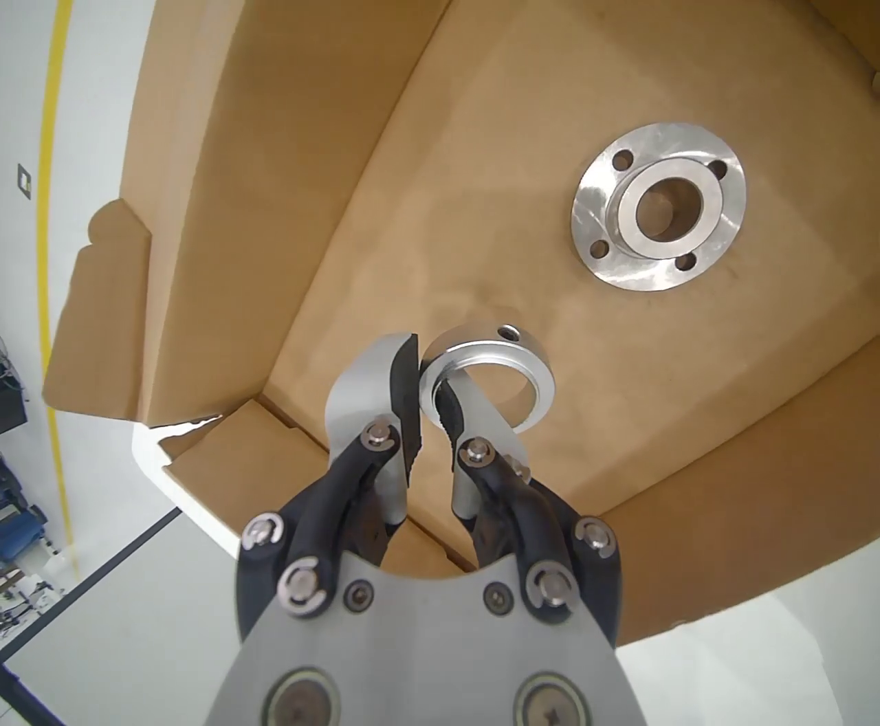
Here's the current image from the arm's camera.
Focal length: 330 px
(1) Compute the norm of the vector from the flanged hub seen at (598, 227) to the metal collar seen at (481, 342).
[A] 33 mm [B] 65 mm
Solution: [B] 65 mm
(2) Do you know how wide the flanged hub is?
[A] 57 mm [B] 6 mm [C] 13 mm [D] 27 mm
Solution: [A] 57 mm
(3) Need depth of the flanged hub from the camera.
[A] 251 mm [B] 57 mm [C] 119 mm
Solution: [C] 119 mm
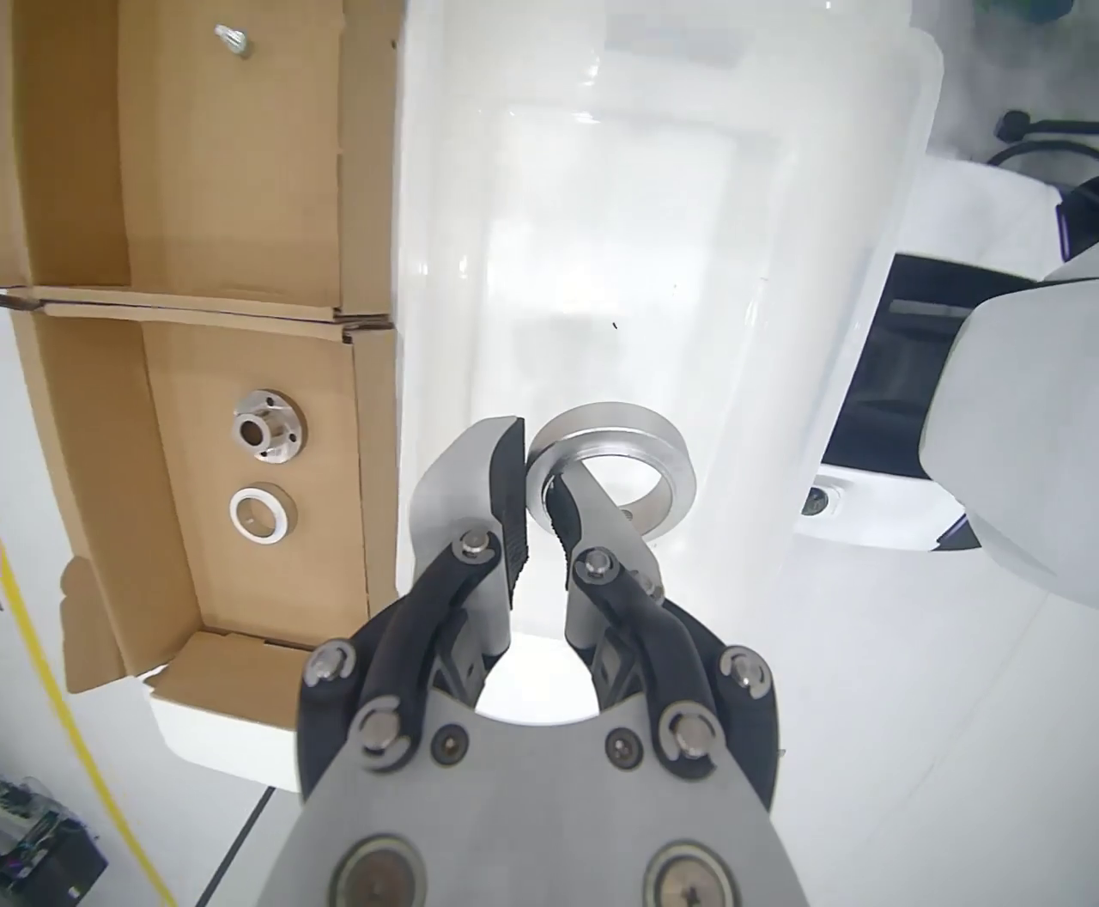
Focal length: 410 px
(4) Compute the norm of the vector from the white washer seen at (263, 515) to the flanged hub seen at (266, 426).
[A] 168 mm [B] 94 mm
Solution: [B] 94 mm
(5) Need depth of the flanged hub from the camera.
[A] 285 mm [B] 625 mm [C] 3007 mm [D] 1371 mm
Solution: [A] 285 mm
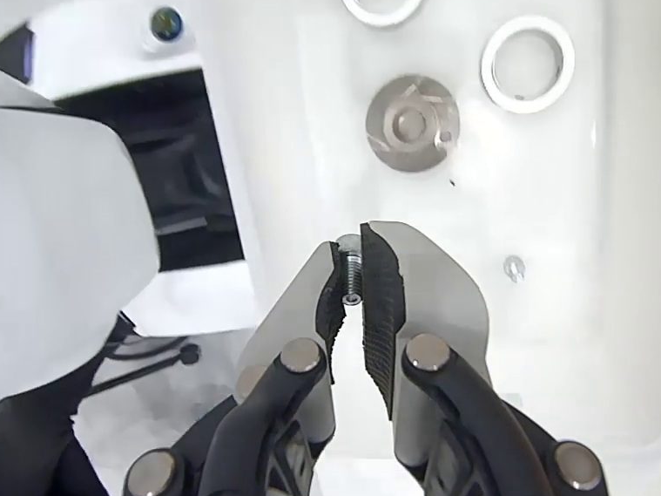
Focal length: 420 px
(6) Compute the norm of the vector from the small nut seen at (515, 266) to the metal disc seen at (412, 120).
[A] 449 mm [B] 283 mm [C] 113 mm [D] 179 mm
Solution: [C] 113 mm
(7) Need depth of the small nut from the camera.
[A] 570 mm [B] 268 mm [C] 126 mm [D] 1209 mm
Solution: [B] 268 mm
